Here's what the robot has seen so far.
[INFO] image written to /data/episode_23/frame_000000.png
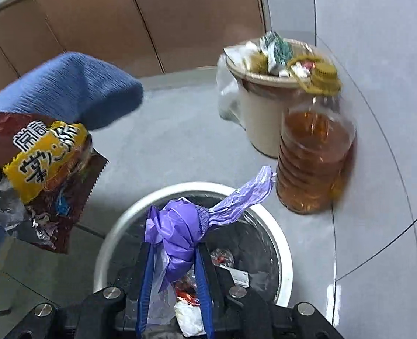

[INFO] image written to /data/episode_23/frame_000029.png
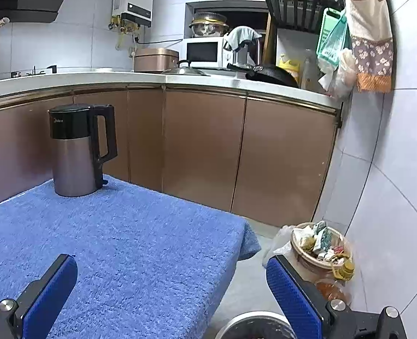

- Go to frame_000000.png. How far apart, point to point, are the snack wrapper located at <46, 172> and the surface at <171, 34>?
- 35 inches
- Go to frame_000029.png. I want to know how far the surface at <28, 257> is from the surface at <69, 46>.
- 51 inches
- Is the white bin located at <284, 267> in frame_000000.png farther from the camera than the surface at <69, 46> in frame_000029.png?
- nope
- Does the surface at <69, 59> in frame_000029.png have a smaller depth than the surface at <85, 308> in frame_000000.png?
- nope
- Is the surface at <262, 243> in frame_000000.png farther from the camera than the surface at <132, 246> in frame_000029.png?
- nope
